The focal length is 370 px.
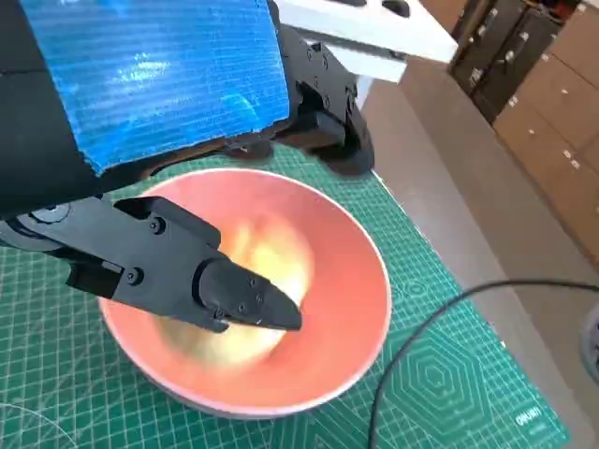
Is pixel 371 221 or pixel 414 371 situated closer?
pixel 414 371

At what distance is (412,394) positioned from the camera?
317mm

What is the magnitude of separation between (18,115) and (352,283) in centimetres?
25.8

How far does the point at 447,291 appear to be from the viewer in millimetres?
416

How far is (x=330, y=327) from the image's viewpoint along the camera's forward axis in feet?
0.911

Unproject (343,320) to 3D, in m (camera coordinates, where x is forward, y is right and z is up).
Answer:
(0.274, 0.034, -0.070)

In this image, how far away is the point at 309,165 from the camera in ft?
1.685

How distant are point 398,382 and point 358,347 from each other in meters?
0.109

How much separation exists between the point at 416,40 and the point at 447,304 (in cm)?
79.6

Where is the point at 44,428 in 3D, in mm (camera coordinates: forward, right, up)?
(232, -162, -129)

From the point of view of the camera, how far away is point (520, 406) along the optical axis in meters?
0.337

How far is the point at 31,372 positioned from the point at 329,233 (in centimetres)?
23.8

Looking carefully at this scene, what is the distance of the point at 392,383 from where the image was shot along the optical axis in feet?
1.050

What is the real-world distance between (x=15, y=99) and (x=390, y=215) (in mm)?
463

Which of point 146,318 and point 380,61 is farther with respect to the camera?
point 380,61

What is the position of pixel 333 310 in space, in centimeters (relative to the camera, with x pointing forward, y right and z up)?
(28.8, 2.8, -6.5)

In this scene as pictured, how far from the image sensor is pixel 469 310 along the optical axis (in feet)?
1.327

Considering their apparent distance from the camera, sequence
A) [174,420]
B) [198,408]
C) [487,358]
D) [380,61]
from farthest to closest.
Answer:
1. [380,61]
2. [487,358]
3. [174,420]
4. [198,408]

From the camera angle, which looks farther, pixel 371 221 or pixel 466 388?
pixel 371 221

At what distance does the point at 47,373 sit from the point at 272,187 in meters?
0.212

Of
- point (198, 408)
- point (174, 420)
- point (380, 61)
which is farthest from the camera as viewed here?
point (380, 61)

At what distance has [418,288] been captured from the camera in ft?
1.332

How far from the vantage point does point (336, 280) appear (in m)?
0.299
